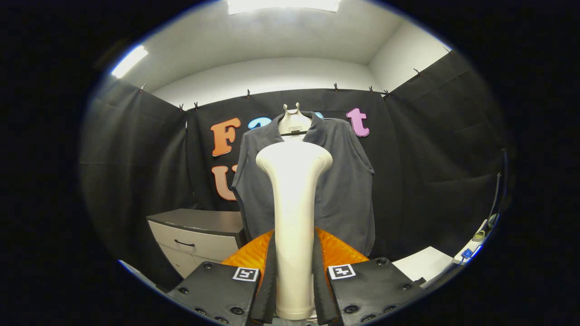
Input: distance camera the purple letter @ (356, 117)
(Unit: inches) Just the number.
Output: 41.1
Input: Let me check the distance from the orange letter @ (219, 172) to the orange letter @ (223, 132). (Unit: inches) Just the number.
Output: 14.7
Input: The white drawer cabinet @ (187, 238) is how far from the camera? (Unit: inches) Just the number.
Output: 16.2
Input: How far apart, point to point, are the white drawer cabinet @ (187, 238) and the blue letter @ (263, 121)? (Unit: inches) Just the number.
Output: 40.2
